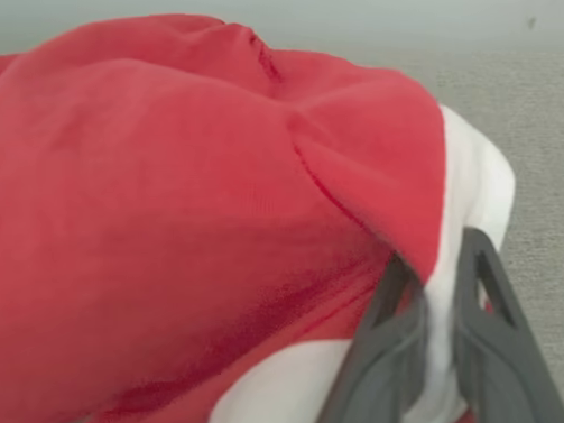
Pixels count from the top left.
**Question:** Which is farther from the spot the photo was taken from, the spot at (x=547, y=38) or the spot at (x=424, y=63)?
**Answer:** the spot at (x=547, y=38)

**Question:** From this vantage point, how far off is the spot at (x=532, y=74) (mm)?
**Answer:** roughly 232 millimetres

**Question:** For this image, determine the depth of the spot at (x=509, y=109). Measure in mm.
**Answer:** roughly 217 millimetres

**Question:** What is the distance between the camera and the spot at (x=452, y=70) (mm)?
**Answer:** roughly 236 millimetres

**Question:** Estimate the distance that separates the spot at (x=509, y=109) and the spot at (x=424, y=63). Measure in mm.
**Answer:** roughly 46 millimetres

